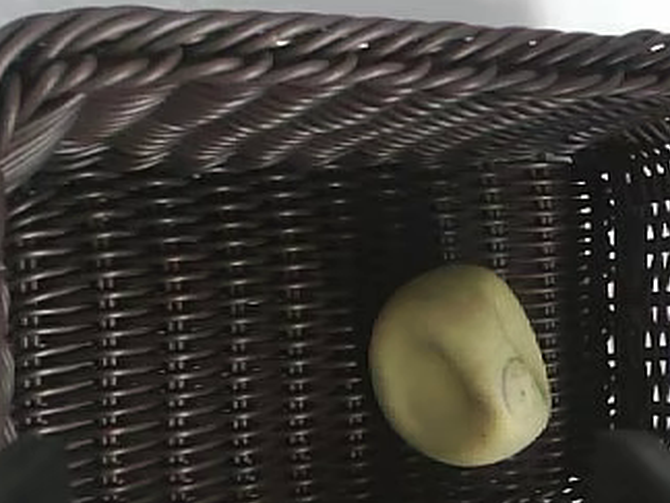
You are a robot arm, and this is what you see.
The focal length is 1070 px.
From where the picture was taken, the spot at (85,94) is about 20.0 cm away.
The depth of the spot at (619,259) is 37.1 cm.
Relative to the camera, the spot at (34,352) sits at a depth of 28.1 cm.
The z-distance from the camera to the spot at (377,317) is 32.7 cm.
